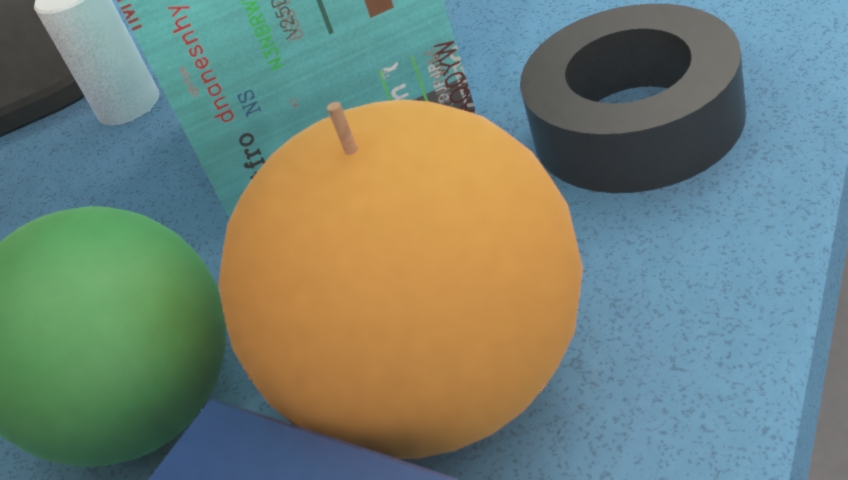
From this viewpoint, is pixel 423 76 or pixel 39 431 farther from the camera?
pixel 423 76

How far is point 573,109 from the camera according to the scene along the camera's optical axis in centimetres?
27.1

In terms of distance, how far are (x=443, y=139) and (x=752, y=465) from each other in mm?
85

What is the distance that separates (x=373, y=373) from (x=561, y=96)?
0.114 meters

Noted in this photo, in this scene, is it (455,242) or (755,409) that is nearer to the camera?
(455,242)

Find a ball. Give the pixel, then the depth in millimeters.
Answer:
(103,336), 215 millimeters

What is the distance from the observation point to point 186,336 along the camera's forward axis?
0.226m

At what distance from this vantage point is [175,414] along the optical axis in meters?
0.229

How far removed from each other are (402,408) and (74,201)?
181 millimetres

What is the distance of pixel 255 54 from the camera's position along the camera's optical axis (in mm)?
270

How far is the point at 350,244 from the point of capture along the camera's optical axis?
0.188 meters

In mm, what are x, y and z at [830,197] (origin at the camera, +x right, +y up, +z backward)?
(94, 10, -253)

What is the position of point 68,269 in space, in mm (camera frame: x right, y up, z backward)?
(-71, -6, -217)

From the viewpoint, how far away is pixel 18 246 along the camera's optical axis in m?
0.224

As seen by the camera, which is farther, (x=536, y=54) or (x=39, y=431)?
(x=536, y=54)

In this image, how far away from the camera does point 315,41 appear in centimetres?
27.4

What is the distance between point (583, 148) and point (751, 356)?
6.8 cm

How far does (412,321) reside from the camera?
0.186 m
